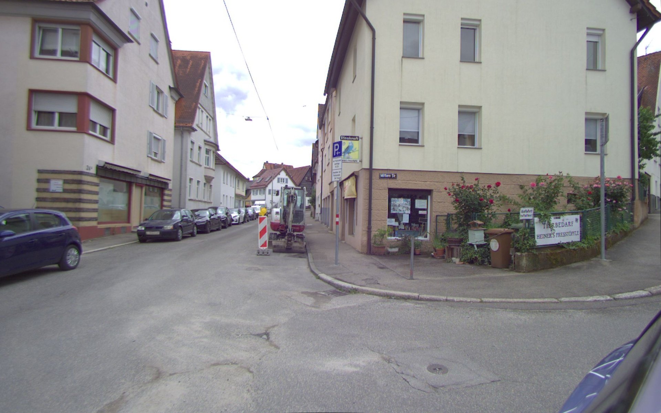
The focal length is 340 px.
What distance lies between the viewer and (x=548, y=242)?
304 inches

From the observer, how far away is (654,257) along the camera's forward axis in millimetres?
7828

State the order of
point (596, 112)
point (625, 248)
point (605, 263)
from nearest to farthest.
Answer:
point (605, 263) → point (625, 248) → point (596, 112)

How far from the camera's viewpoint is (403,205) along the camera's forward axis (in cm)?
1203

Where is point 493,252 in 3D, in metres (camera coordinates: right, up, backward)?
(4.15, -1.19, -8.49)

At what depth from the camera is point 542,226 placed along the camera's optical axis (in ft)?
24.9

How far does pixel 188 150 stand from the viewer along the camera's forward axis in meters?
27.9

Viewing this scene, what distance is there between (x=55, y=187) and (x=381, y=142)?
13.4 meters

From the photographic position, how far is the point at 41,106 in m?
14.3

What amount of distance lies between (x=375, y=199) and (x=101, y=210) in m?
13.0

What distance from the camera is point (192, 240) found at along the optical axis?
49.9 feet

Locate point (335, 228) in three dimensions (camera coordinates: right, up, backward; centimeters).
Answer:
(54, -144, -1985)

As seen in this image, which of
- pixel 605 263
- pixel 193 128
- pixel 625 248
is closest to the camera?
pixel 605 263

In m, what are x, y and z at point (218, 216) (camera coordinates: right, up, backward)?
(-7.10, -0.92, -22.62)

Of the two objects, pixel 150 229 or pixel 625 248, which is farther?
pixel 150 229

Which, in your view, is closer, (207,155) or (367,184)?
(367,184)

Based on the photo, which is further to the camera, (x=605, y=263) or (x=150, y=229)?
(x=150, y=229)

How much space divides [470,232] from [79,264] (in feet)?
34.3

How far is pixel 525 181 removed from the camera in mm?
12145

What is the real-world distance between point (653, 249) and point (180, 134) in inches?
1113

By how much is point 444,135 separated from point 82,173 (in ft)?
47.9

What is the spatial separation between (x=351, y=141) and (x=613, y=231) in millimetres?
7934

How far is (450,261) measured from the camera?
363 inches
